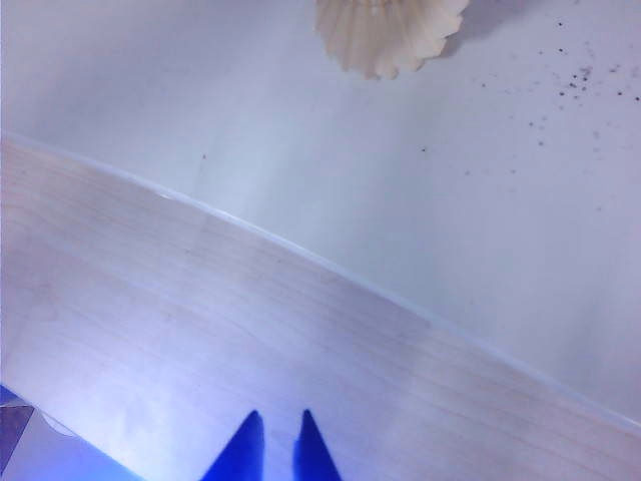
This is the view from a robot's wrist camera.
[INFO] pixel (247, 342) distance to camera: 26.1cm
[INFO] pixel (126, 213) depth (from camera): 31.1cm
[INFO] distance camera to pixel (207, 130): 23.5cm
